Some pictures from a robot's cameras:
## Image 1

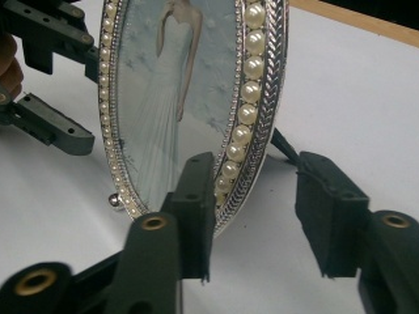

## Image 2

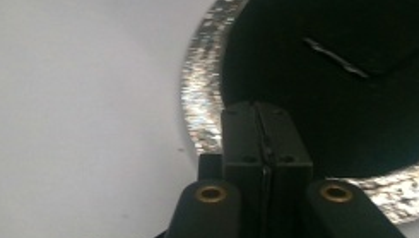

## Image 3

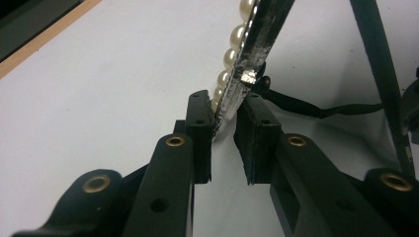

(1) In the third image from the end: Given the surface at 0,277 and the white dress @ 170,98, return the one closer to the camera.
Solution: white dress @ 170,98
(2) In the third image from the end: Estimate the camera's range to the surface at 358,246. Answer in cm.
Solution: 7
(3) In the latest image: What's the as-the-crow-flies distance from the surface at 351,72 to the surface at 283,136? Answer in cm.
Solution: 12
